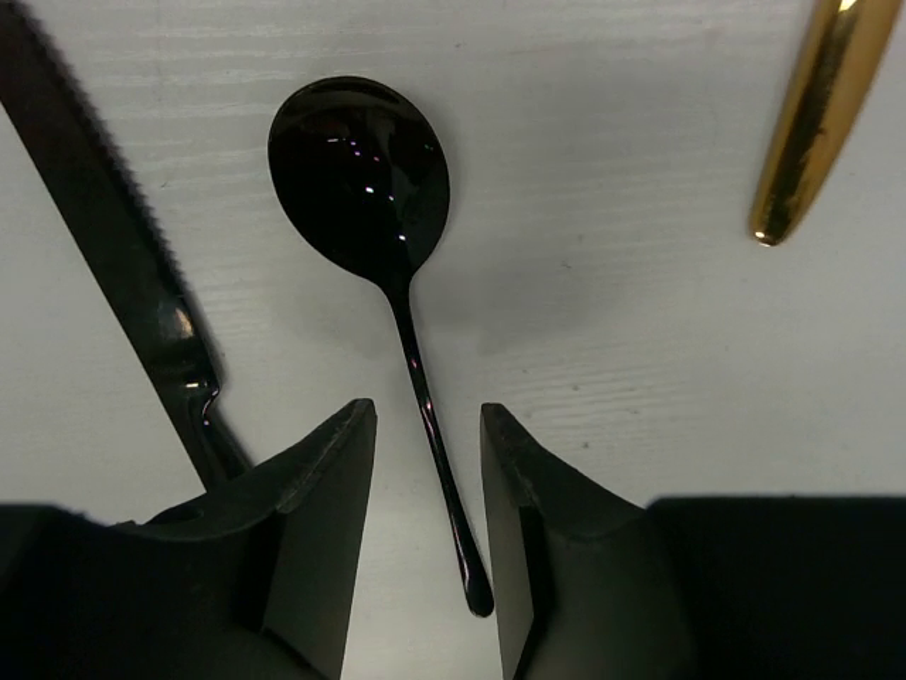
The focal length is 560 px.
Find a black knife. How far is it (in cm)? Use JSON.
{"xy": [115, 233], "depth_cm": 13.4}
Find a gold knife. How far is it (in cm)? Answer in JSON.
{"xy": [847, 34], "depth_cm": 12.0}
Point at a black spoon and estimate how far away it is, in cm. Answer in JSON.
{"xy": [360, 177], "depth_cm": 11.8}
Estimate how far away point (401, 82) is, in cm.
12.3
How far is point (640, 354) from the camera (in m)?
0.167
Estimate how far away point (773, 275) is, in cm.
15.5
